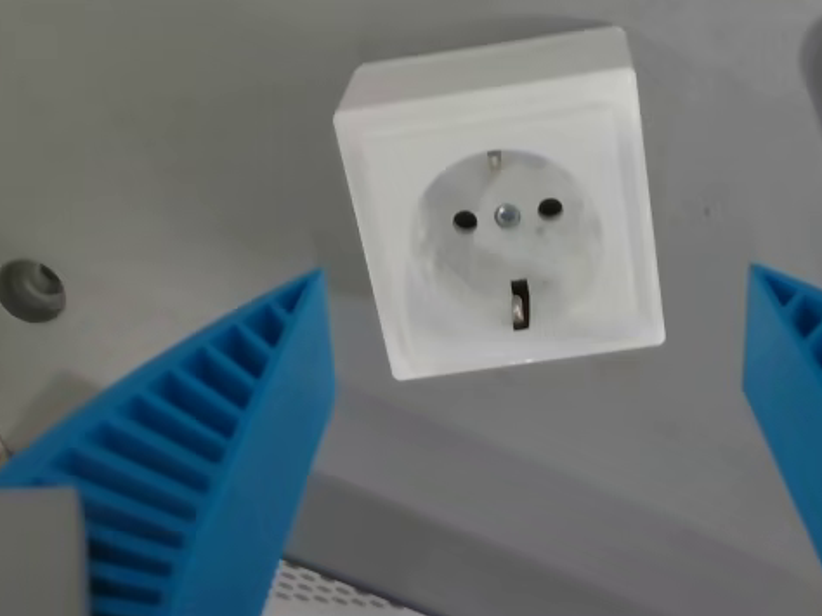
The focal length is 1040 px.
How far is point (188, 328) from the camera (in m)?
0.280
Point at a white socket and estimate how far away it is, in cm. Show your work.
Location: (496, 158)
Endpoints: (477, 49), (525, 363)
Size in the image = sqrt((525 - 477)^2 + (363 - 49)^2) = 318 px
Real size ≈ 7.3 cm
Depth = focal length * real size / size in the image = 1040 * 7.3 / 318 = 23.9 cm
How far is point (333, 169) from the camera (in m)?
0.262
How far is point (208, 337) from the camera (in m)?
0.125
